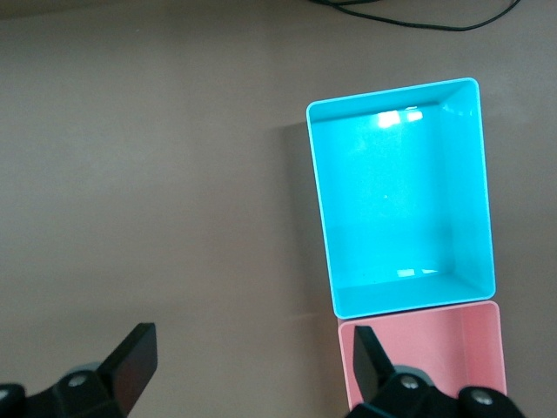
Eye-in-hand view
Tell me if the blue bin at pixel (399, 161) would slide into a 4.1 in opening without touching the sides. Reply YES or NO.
NO.
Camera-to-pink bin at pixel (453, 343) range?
23.6 in.
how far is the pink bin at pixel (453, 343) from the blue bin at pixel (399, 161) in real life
13.4 in.
